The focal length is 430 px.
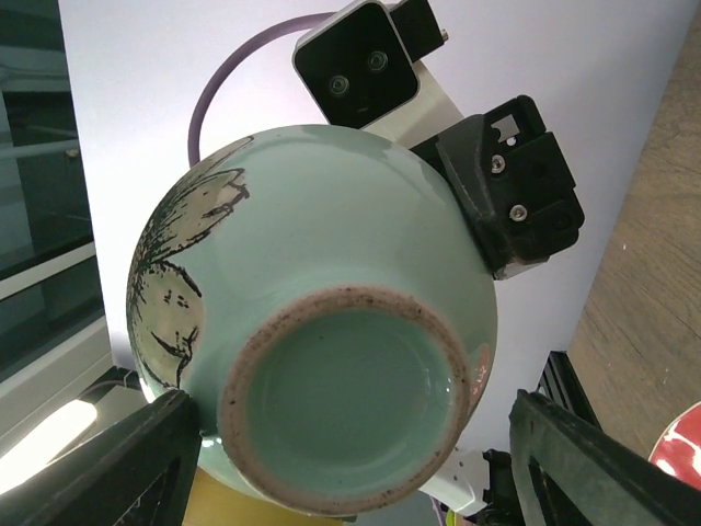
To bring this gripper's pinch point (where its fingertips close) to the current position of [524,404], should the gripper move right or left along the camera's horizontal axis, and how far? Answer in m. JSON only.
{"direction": "right", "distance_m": 0.035}

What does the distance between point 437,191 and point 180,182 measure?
0.236 ft

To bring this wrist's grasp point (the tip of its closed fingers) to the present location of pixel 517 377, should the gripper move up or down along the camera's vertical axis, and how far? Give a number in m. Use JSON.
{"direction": "down", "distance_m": 0.181}

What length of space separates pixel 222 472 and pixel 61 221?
9.528 feet

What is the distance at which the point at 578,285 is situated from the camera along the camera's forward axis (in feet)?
2.324

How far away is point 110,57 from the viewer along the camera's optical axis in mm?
726

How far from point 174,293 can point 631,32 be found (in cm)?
70.5

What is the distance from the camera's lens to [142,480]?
0.071 metres

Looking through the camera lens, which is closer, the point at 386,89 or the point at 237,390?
the point at 237,390

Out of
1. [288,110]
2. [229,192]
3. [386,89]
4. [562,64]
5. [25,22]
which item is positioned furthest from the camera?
[25,22]

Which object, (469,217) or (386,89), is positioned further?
(386,89)

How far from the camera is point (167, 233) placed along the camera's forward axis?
4.05 inches

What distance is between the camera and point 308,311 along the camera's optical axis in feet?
0.254

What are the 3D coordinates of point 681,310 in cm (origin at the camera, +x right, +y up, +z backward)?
(33.2, -4.8, -42.1)

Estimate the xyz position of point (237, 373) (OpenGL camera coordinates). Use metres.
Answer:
(-0.020, -0.020, -0.077)

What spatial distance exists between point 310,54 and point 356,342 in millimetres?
132

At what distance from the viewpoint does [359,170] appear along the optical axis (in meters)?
0.104

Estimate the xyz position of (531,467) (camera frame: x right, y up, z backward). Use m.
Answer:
(0.036, -0.041, -0.084)

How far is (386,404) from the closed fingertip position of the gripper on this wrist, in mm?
10

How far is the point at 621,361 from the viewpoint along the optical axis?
0.517 metres

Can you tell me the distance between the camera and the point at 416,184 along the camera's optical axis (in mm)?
110

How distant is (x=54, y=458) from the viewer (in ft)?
2.528

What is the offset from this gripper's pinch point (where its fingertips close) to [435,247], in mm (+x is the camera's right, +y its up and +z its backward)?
(19, 38, -6)

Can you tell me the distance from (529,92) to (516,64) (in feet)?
0.147

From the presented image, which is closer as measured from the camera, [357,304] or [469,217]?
[357,304]

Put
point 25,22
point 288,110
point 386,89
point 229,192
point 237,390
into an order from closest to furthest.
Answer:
1. point 237,390
2. point 229,192
3. point 386,89
4. point 288,110
5. point 25,22

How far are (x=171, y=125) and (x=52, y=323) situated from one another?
2.289m
